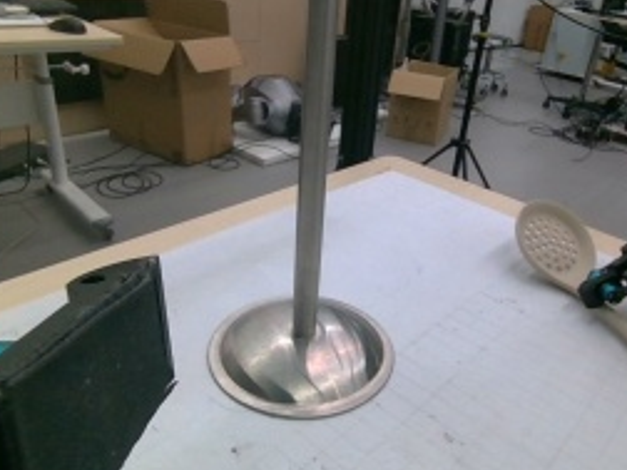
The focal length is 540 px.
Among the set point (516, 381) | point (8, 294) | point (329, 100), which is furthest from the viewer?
point (8, 294)

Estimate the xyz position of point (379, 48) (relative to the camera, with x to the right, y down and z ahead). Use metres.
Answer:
(0.210, -0.584, 1.687)

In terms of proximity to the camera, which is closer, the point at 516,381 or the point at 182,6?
the point at 516,381

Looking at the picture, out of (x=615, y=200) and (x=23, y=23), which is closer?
(x=23, y=23)

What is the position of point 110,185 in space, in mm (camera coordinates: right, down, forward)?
(-764, -188, 2144)

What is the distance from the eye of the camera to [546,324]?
49.4 centimetres

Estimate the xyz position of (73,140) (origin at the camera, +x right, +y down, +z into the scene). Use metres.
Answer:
(-1.063, -0.421, 2.533)

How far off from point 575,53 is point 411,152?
261.3cm

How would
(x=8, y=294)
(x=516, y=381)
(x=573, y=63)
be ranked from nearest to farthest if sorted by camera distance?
(x=516, y=381) < (x=8, y=294) < (x=573, y=63)

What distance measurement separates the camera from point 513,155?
9.602 feet

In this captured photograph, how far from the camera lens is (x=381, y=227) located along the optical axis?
2.122 ft

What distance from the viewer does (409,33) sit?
3.63 meters

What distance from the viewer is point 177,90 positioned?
2205mm

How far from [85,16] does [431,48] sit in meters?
2.06

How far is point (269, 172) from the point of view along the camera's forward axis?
2365mm

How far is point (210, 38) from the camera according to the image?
2.32 metres

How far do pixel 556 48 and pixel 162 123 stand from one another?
12.153ft

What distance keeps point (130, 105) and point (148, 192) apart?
1.691ft

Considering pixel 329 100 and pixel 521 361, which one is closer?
pixel 329 100

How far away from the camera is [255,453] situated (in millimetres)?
349

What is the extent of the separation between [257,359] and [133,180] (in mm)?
1928

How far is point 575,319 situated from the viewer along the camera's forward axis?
503 mm

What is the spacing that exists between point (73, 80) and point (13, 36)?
3.402ft
